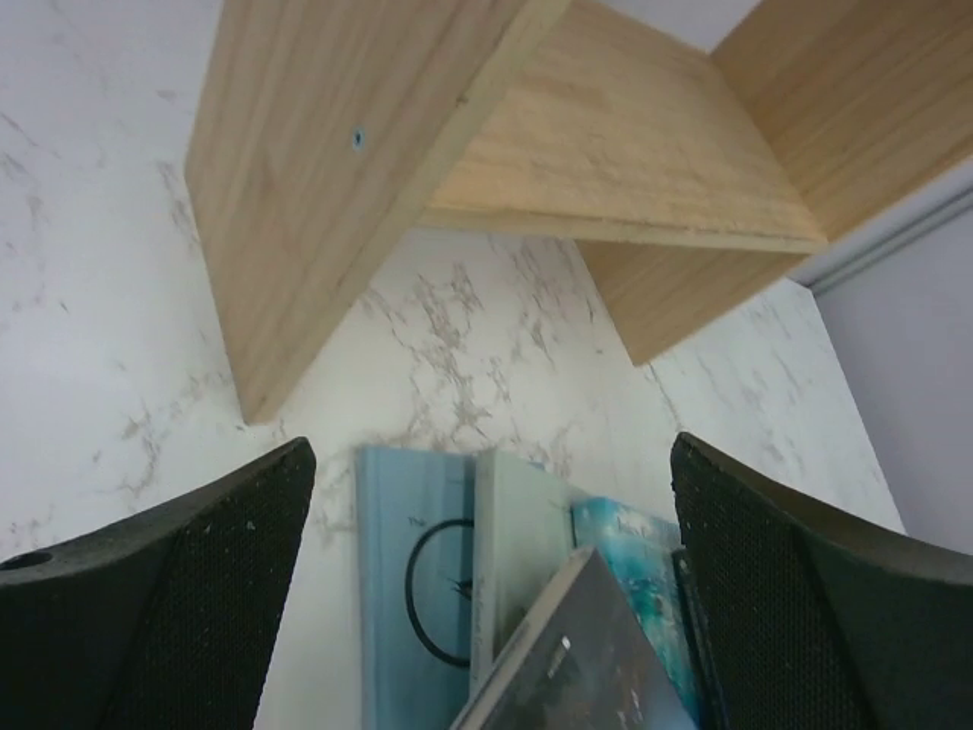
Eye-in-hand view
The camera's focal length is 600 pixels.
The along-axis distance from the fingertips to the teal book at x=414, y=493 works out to 10.4 centimeters.
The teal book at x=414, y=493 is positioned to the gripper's left.
